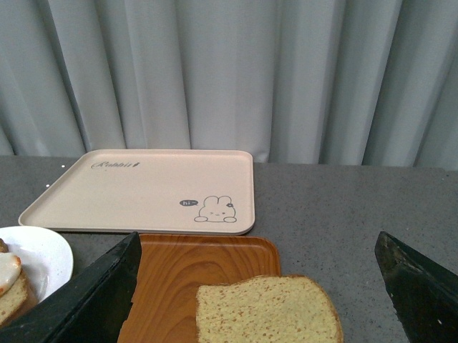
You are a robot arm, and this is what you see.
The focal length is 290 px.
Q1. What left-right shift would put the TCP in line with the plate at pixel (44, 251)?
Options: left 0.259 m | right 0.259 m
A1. left 0.259 m

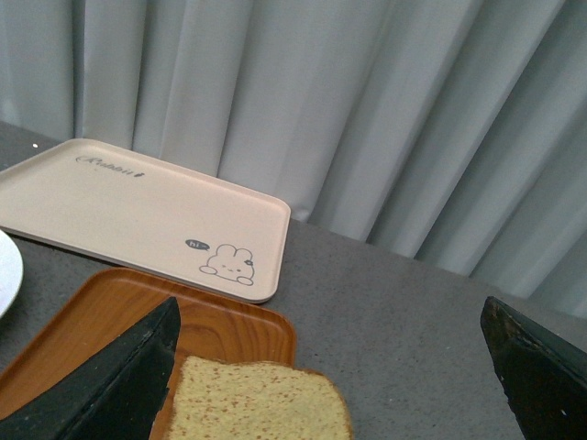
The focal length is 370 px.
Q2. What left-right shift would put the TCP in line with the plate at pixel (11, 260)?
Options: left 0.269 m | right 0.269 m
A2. left 0.269 m

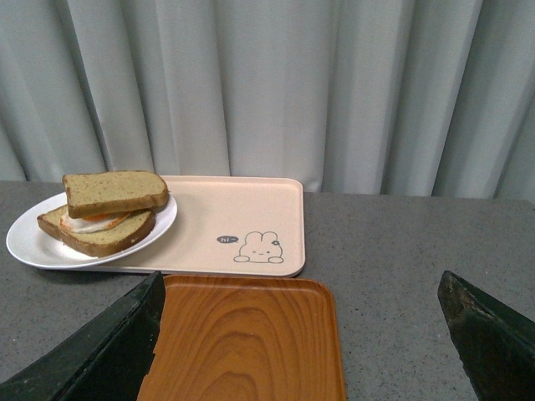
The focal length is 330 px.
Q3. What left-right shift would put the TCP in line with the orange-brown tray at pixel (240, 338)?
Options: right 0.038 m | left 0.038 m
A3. left 0.038 m

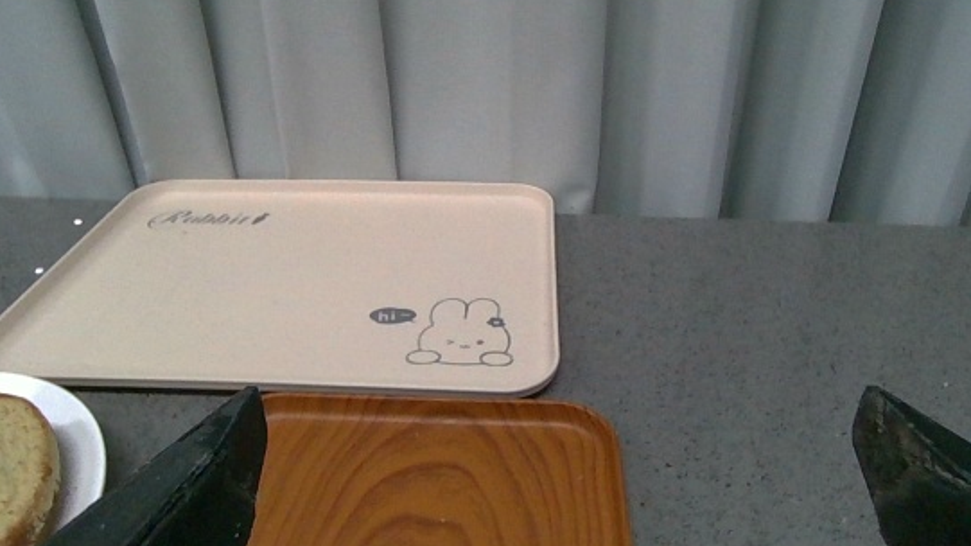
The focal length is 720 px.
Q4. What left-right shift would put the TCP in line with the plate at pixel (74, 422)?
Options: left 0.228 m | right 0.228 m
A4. left 0.228 m

